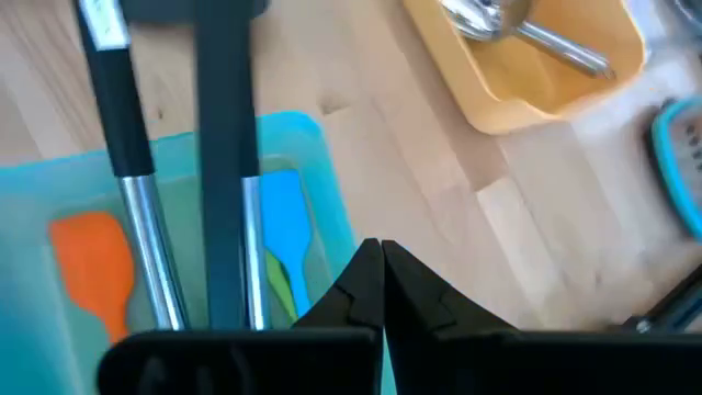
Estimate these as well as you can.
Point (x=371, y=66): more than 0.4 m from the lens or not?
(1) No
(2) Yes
1
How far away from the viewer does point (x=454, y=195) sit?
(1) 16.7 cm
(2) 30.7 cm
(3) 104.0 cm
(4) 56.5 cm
2
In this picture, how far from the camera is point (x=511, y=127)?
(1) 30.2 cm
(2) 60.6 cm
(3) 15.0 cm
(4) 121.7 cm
1
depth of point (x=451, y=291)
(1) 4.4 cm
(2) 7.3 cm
2
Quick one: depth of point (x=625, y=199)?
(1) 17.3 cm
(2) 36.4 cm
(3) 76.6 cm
2
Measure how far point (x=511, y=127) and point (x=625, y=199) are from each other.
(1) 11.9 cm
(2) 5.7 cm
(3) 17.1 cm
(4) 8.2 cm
3
